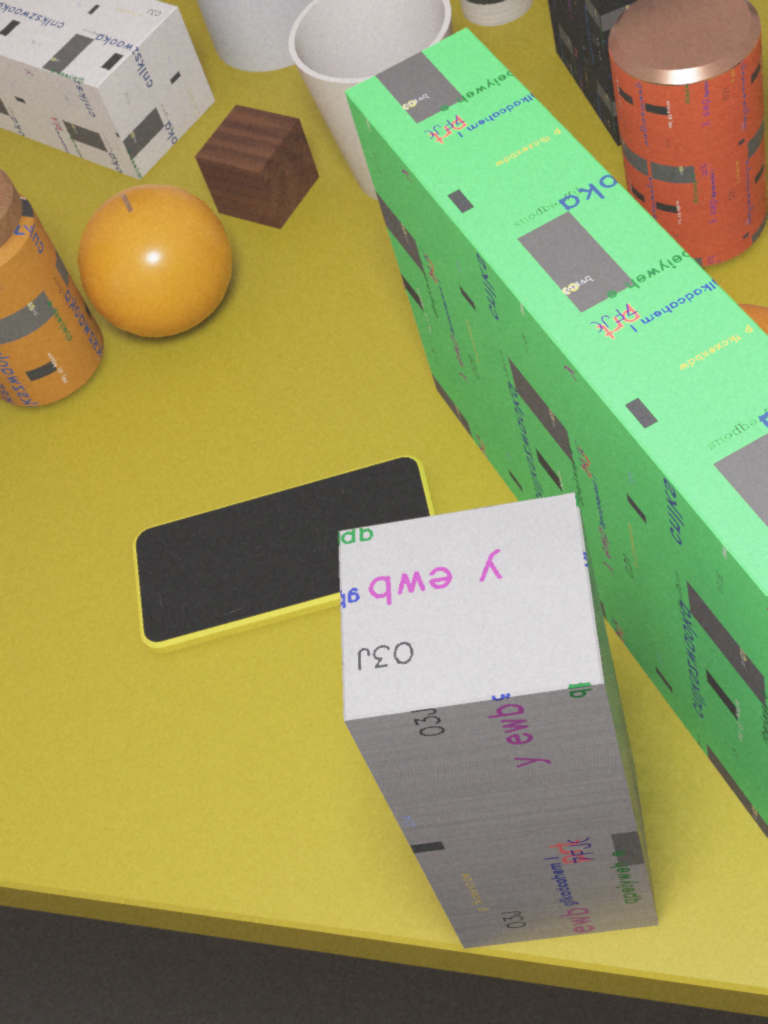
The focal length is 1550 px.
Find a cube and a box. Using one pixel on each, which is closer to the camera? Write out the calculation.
Cube: at (258, 166), depth ~ 80.9 cm
Box: at (496, 718), depth ~ 44.0 cm
Compare the depths: 44.0 < 80.9
Closer to the camera: box
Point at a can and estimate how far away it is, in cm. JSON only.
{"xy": [693, 120], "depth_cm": 67.8}
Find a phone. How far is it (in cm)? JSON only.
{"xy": [264, 553], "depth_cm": 70.7}
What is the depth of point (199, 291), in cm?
77.2
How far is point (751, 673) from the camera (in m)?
0.490
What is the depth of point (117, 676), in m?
0.696
